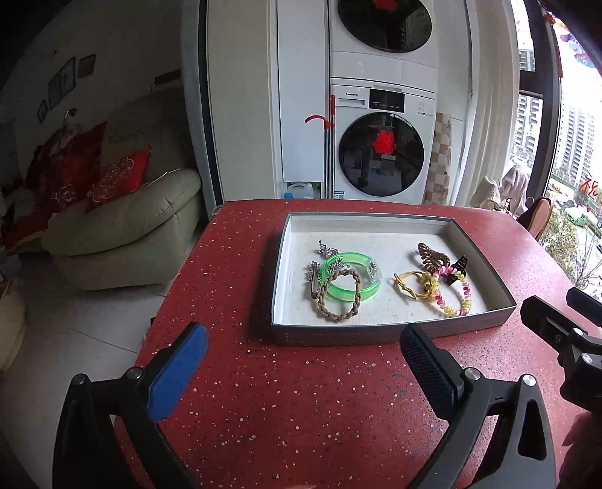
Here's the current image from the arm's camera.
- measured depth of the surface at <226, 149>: 0.893 m
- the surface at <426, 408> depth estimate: 0.155 m
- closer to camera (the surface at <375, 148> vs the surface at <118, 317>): the surface at <118, 317>
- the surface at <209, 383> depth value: 0.185 m
